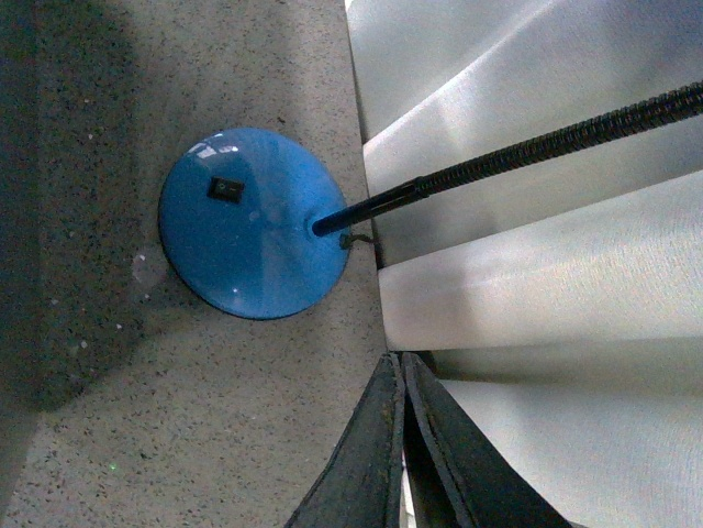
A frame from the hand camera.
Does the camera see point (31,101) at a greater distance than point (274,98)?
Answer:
nope
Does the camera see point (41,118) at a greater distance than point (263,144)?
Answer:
nope
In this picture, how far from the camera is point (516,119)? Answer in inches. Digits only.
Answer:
10.5
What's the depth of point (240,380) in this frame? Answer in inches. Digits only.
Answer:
11.6
